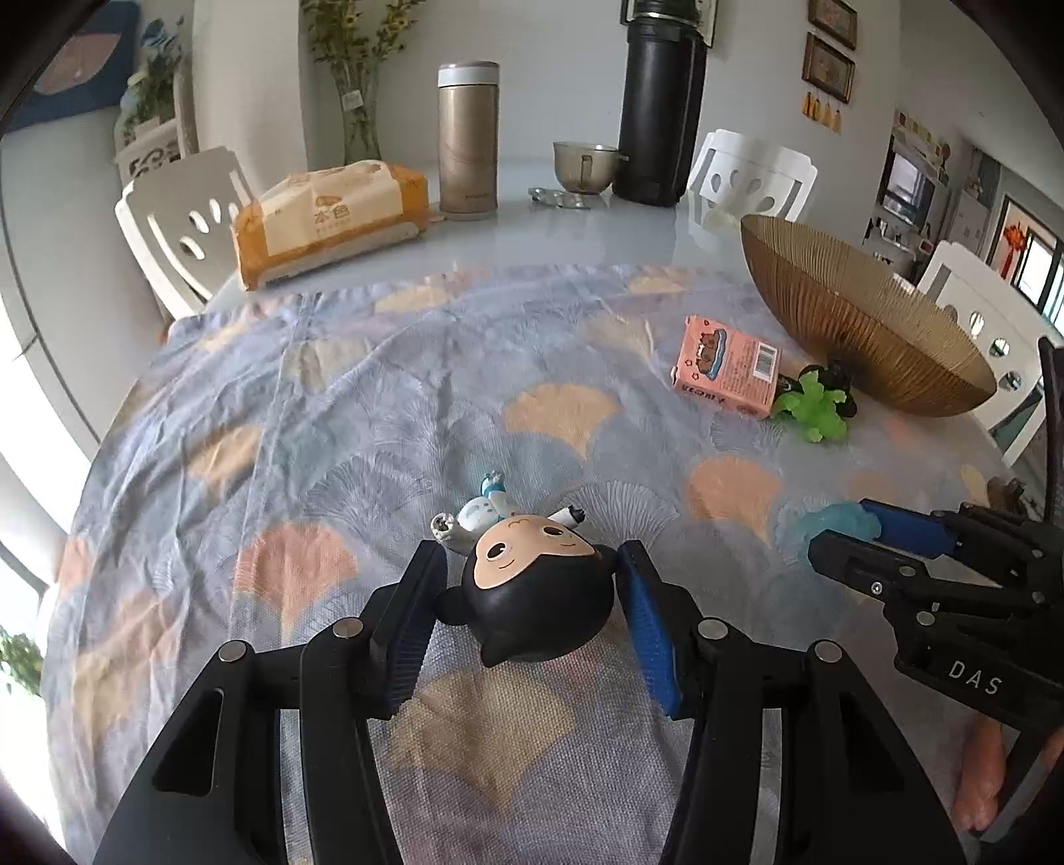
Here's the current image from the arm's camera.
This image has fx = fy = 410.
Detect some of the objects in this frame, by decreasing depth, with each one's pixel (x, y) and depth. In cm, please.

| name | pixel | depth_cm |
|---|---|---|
| white chair | [741, 175] | 66.6 |
| beige thermos bottle | [482, 142] | 36.0 |
| orange tissue pack | [306, 221] | 28.8 |
| orange tissue pack | [728, 366] | 19.3 |
| green plastic toy | [815, 408] | 18.5 |

